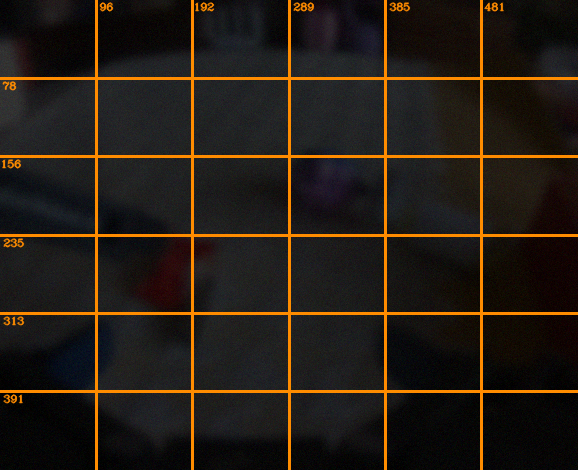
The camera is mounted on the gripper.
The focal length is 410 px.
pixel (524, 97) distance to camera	46.5 centimeters
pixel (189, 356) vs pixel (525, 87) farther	Pixel (525, 87)
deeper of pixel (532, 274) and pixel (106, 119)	Pixel (106, 119)
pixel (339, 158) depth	29.4 centimeters
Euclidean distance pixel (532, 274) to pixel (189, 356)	24.7 centimeters
